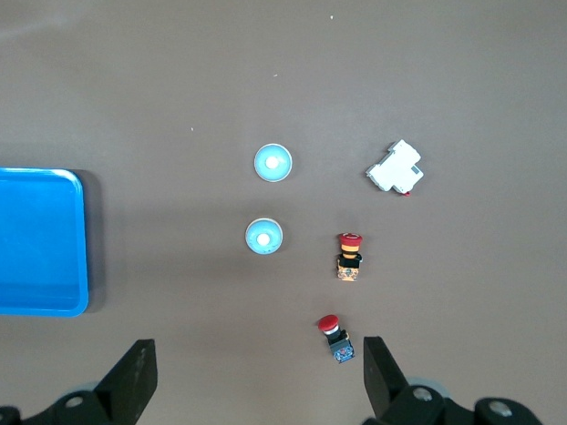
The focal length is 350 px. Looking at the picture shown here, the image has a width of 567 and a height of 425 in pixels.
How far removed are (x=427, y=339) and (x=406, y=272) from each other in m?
0.133

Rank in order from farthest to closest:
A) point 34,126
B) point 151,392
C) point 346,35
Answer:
point 34,126, point 346,35, point 151,392

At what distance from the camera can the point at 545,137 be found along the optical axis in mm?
581

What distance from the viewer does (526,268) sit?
0.609m

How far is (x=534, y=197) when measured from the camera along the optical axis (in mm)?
594

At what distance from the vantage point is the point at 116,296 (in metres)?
0.647

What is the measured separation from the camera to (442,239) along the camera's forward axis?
0.610m

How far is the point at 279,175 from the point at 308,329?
0.941ft

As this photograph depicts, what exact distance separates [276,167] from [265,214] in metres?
0.090

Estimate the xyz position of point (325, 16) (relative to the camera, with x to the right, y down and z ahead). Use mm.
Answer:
(69, -318, 572)

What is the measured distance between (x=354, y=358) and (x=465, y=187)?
14.21 inches

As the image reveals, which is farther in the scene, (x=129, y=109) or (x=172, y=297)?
(x=172, y=297)

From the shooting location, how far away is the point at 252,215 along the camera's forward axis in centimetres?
61.8

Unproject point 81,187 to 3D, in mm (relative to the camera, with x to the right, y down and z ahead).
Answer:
(-341, -41, 592)

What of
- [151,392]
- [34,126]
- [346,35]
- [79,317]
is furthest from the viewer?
[79,317]

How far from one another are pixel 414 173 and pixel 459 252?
0.562ft

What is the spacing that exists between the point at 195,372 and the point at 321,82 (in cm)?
57.2

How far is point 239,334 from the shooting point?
0.647 meters

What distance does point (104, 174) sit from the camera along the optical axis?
2.030 feet

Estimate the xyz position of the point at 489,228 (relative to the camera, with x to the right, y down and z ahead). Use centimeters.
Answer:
(35.4, 2.8, 60.4)

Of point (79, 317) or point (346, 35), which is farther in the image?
point (79, 317)

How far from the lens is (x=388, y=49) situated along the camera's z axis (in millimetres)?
575

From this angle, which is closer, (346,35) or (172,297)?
(346,35)
